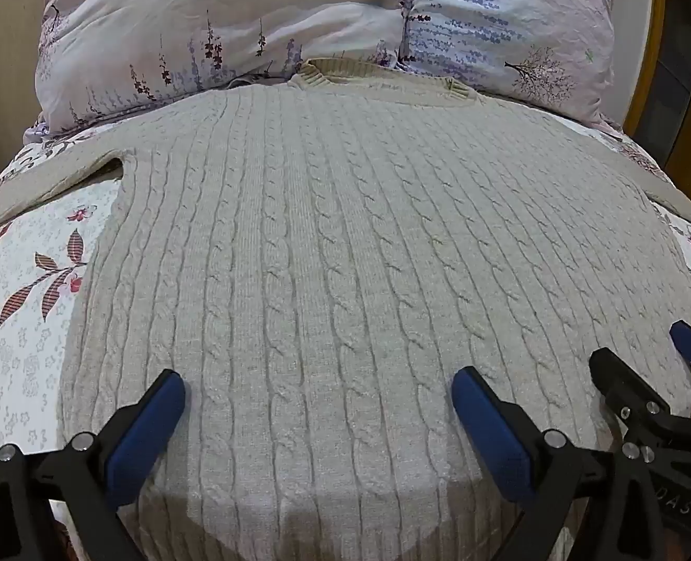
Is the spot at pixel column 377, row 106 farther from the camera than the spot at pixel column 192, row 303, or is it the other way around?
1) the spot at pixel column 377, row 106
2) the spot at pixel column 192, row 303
1
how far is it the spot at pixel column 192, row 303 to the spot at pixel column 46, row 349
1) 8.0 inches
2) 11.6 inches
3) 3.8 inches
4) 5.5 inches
3
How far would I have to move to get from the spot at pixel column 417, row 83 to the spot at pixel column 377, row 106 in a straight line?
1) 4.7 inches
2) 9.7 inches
1
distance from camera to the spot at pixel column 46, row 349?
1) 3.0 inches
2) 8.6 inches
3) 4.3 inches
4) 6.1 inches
3
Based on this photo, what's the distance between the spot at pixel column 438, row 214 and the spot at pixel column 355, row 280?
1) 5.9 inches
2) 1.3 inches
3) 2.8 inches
3
